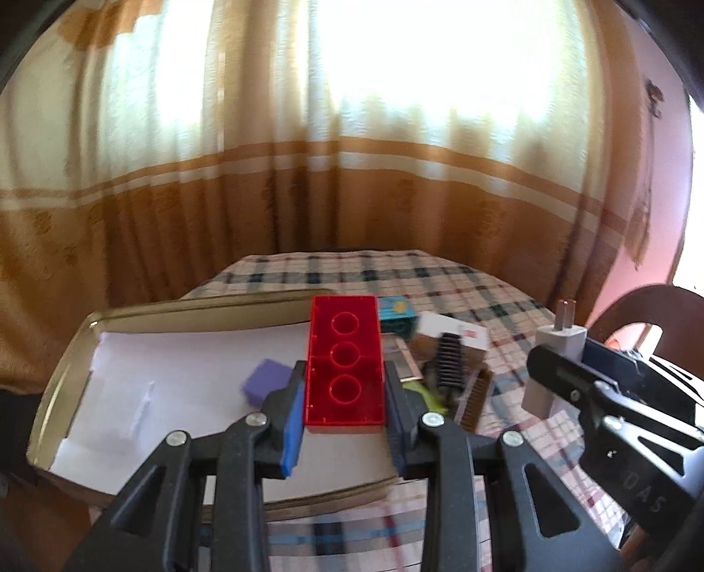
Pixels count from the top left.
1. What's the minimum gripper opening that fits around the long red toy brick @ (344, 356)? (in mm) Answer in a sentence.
The estimated width of the long red toy brick @ (344, 356) is 31 millimetres.
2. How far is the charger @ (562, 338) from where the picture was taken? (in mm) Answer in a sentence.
From the lens, the charger @ (562, 338) is about 99 millimetres away.
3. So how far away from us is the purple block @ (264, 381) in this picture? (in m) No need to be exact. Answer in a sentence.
In this image, the depth of the purple block @ (264, 381) is roughly 0.20 metres.
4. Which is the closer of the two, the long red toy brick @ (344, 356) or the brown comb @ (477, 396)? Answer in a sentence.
When the long red toy brick @ (344, 356) and the brown comb @ (477, 396) are compared by distance to the camera, the closer is the long red toy brick.
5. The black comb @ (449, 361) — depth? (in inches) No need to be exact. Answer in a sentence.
The depth of the black comb @ (449, 361) is 8 inches.
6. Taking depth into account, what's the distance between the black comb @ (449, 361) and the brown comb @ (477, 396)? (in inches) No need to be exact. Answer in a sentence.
The segment joining the black comb @ (449, 361) and the brown comb @ (477, 396) has a length of 2 inches.
